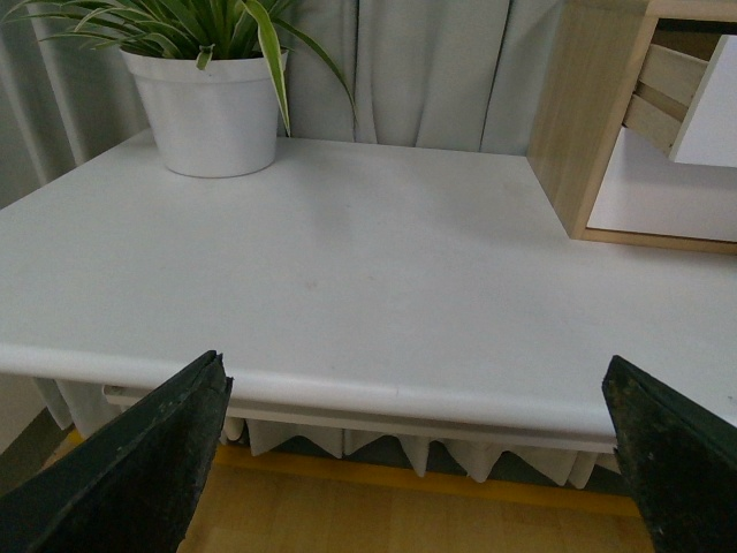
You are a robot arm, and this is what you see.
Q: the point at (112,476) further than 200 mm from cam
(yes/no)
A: no
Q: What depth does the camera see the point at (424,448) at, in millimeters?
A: 928 mm
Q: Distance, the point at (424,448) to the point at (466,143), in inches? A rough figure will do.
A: 24 in
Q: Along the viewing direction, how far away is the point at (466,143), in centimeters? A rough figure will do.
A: 67 cm
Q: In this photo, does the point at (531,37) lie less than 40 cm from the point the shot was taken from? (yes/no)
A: no
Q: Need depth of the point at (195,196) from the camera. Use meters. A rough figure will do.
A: 0.51 m
